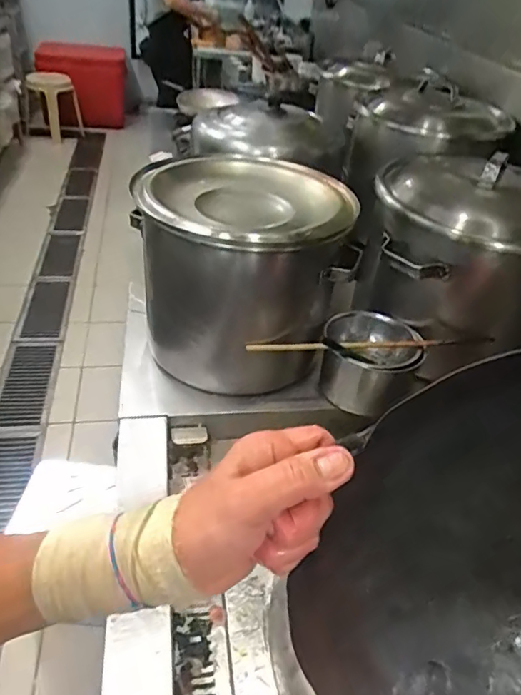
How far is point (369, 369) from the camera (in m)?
0.871
